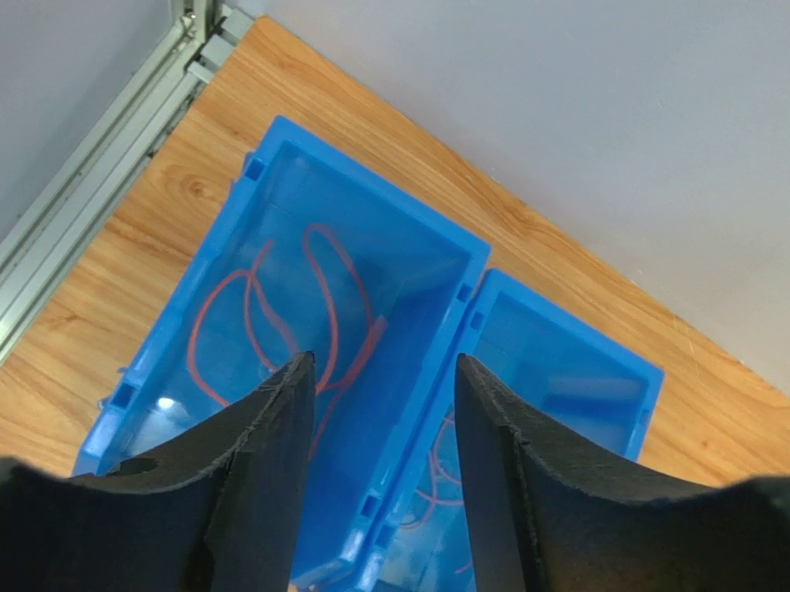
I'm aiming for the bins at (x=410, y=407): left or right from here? Right
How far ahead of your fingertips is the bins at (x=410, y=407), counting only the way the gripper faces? 6.9 cm
